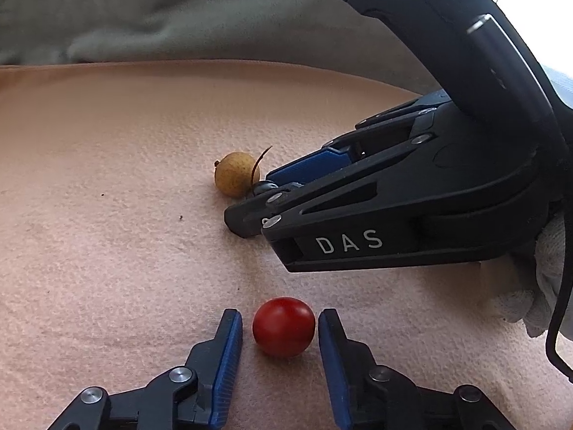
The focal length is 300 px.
Question: How wide is the red cherry tomato where the fingers would close on it?
Answer: 0.024 m

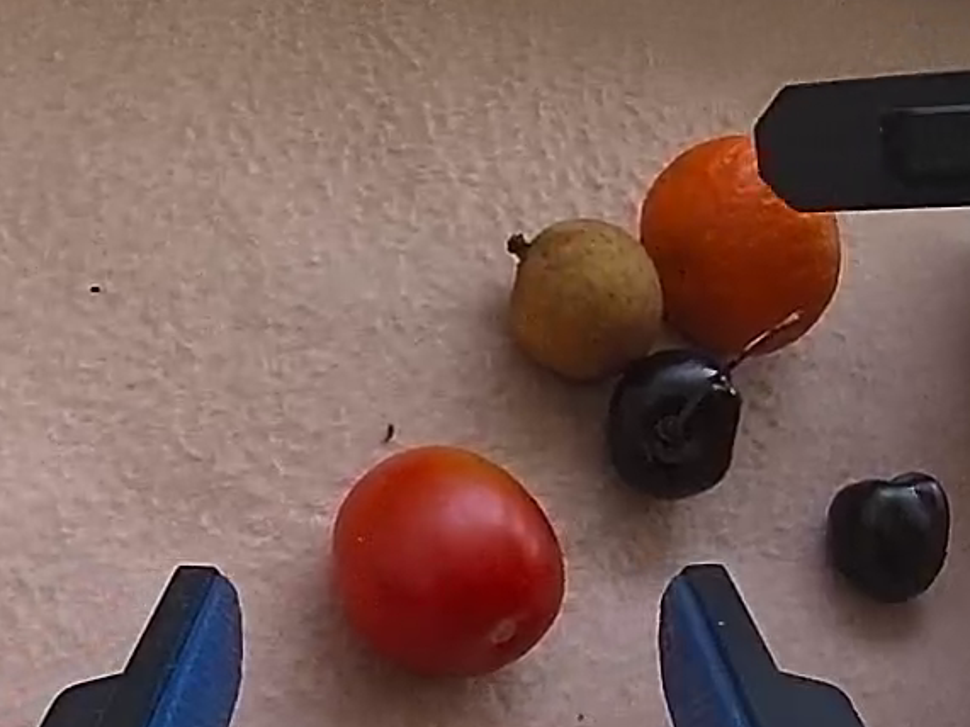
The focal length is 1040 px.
Question: How wide is the red tomato seen at column 449, row 569 where the fingers would close on it?
[1] 0.048 m
[2] 0.031 m
Answer: [2] 0.031 m

